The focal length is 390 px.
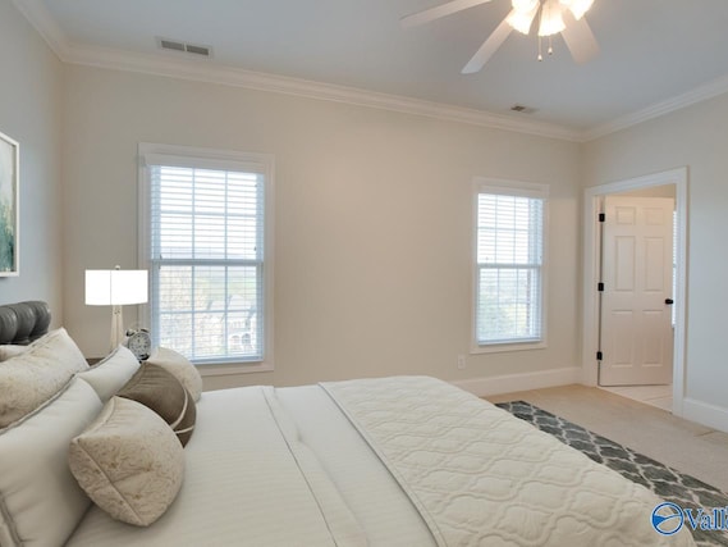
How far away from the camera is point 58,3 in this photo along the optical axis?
227 centimetres

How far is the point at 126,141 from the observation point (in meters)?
2.84

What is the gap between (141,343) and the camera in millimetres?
2487

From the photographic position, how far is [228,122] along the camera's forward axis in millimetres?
3055

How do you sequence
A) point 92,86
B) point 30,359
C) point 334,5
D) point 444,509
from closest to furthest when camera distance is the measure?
point 444,509 < point 30,359 < point 334,5 < point 92,86

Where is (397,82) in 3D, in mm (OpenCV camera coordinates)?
(278, -1581, 3195)

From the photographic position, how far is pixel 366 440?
1494 millimetres

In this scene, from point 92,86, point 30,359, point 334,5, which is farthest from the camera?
point 92,86

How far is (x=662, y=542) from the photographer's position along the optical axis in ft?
3.61

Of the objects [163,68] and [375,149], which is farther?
[375,149]

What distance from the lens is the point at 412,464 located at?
1.30 meters

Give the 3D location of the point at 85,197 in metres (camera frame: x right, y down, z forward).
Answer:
(-2.00, -0.54, 2.79)

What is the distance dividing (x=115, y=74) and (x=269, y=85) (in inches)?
42.7

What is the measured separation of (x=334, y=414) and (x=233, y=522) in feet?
2.73

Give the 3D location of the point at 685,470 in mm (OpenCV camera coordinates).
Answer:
(2082, 1276, 2489)

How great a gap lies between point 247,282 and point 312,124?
56.6 inches

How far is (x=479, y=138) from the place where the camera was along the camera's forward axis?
387cm

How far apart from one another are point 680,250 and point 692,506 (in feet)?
7.47

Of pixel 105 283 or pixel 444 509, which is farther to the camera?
pixel 105 283

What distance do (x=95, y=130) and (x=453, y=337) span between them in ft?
11.2

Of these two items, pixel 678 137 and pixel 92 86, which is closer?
pixel 92 86

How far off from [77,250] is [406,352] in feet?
9.04

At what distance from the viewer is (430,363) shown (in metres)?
3.73
